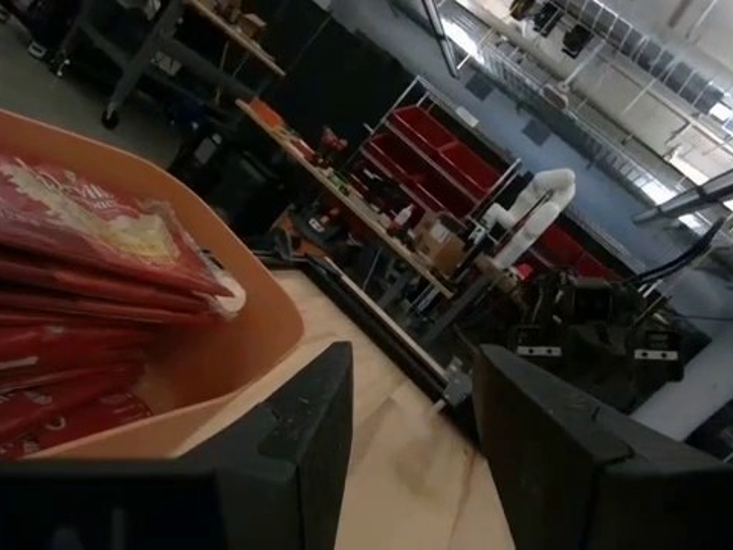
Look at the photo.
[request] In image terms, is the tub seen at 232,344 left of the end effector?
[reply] Yes.
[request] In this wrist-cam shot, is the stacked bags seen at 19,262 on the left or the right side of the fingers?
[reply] left
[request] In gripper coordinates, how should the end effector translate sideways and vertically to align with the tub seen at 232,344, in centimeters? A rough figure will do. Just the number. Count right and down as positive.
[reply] [-11, 11]
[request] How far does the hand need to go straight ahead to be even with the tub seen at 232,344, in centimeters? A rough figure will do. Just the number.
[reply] 21
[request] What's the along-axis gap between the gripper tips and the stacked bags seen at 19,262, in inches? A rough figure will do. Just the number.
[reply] 4
